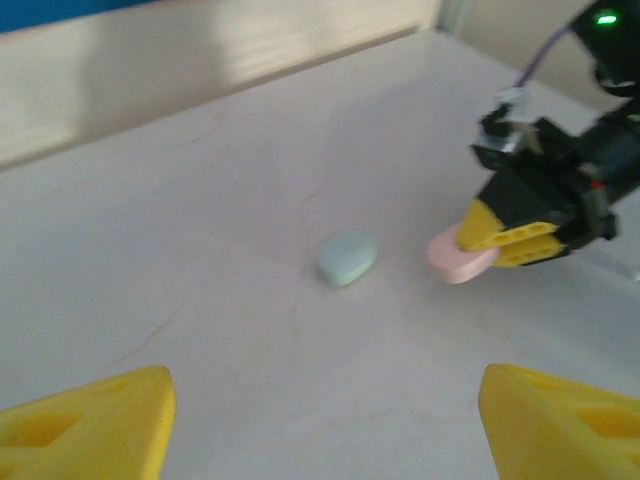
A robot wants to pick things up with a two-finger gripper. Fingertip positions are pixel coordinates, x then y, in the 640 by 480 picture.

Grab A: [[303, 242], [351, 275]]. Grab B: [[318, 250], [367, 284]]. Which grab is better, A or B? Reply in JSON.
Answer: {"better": "B", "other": "finger_hits_object"}

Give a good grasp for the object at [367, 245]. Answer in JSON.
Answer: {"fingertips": [[310, 254], [366, 289]]}

